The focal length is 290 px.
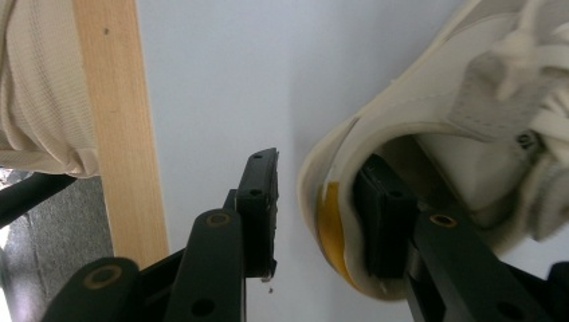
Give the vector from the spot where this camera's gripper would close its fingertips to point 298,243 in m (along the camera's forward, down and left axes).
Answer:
(0.043, 0.035, 0.001)

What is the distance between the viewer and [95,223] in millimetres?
966

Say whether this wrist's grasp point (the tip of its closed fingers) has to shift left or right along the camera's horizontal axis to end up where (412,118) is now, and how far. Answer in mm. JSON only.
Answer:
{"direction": "right", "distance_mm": 28}

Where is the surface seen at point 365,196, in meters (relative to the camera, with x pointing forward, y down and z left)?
(0.086, 0.010, -0.024)

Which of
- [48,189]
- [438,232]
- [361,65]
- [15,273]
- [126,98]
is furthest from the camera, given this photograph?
[15,273]

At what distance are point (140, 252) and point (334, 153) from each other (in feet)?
0.488

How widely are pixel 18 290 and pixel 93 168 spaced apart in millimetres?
1213

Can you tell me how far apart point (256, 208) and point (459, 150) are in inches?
2.50

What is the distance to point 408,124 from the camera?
0.273 feet

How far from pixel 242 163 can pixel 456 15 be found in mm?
108

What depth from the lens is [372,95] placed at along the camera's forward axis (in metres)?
0.133

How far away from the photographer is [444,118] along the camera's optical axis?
0.078m

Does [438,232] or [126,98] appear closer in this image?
[438,232]

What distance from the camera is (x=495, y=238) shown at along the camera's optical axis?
0.290ft

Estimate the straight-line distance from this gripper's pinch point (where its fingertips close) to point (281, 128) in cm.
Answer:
3.8

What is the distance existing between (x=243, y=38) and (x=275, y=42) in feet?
0.048

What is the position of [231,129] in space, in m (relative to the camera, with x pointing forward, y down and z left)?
(0.141, -0.016, 0.025)

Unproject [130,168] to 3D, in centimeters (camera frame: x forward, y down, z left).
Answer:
(16.7, 0.4, 8.8)

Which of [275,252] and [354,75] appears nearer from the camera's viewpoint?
[354,75]

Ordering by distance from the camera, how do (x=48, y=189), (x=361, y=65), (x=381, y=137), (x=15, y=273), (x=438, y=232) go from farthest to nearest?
(x=15, y=273), (x=48, y=189), (x=361, y=65), (x=381, y=137), (x=438, y=232)

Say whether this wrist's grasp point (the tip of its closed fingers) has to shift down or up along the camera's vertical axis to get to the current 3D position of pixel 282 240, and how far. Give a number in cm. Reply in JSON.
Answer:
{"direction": "down", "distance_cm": 3.4}

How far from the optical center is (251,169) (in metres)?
0.092

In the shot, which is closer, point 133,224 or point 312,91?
point 312,91

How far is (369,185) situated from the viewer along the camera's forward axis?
0.083 meters

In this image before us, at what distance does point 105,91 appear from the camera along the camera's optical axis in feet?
0.515

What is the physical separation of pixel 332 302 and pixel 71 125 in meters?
0.236

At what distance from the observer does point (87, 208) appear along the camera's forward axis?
0.953 m
